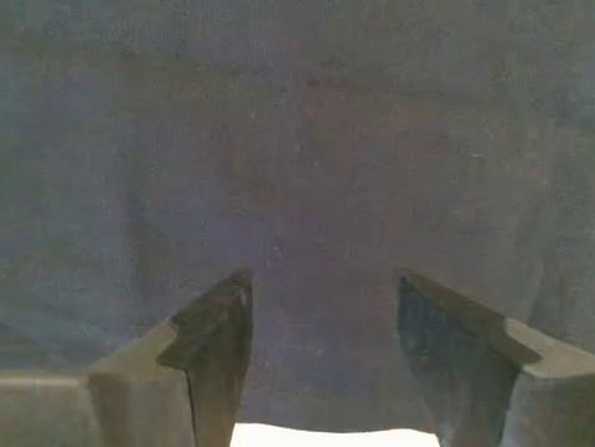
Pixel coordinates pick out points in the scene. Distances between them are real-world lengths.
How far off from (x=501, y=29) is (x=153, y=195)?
0.118 m

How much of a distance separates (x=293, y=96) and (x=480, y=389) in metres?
0.091

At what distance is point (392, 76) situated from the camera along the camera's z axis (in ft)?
0.404

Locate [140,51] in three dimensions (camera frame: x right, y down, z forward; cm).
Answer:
(-4.6, -5.0, 11.5)

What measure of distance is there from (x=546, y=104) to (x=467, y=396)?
0.101 metres

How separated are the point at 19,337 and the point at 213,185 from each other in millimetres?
85

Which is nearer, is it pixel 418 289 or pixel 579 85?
pixel 418 289

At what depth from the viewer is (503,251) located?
139mm

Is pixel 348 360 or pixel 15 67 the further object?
pixel 348 360

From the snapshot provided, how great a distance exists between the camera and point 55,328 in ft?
0.437

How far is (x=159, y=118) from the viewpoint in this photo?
0.120 metres

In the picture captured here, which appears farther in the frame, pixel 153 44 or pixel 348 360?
pixel 348 360

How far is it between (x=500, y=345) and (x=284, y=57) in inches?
3.72

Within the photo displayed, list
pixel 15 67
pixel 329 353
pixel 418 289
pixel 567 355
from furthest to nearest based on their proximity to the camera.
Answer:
pixel 329 353
pixel 15 67
pixel 418 289
pixel 567 355

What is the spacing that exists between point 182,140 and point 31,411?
0.323 feet

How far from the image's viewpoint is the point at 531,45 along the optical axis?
0.411 feet

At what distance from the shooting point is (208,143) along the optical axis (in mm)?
123

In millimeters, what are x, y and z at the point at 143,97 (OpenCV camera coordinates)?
(-46, -37, 118)

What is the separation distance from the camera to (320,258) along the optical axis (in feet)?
0.438

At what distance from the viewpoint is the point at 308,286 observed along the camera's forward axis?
13.5 centimetres

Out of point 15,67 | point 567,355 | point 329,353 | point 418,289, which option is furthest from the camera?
point 329,353

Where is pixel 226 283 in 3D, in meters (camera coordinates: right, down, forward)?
(-0.017, 0.014, 0.093)

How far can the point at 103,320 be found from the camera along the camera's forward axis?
0.133 meters
